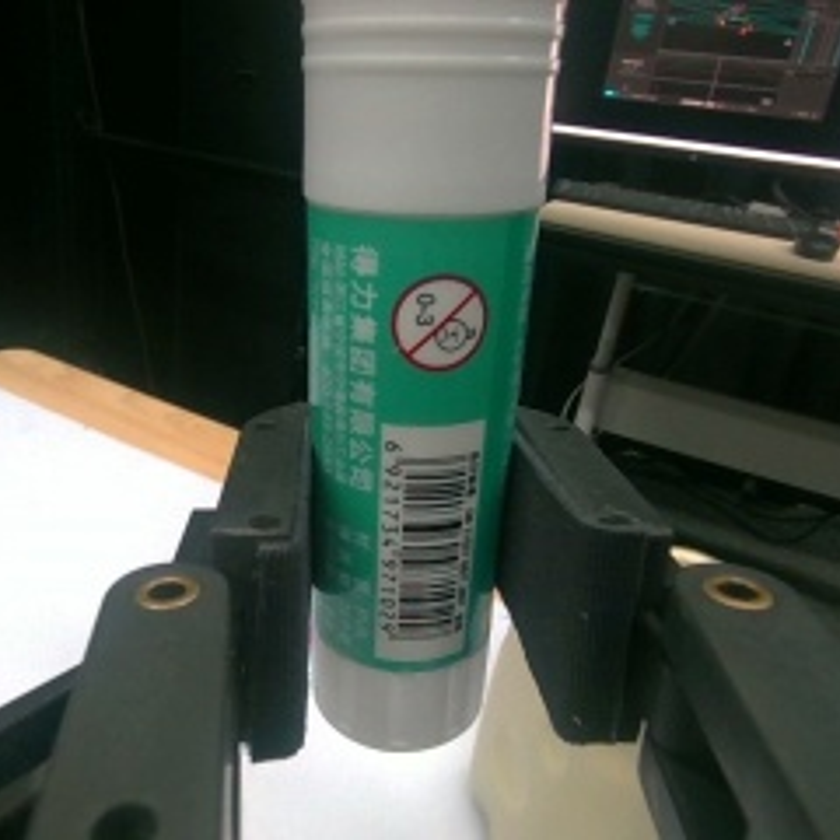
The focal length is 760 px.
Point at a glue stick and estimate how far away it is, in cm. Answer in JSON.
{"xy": [428, 68], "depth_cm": 6.8}
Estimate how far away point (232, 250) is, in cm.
146.3
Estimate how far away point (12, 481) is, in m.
0.46
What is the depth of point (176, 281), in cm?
144.3
